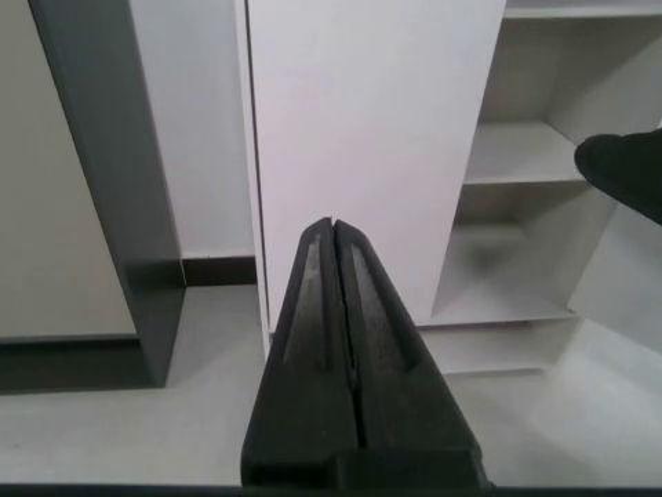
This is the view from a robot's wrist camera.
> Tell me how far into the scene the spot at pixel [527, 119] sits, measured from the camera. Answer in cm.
Depth: 90.3cm.
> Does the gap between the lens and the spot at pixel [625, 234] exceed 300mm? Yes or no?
yes
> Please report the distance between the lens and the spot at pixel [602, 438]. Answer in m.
Approximately 0.841m.
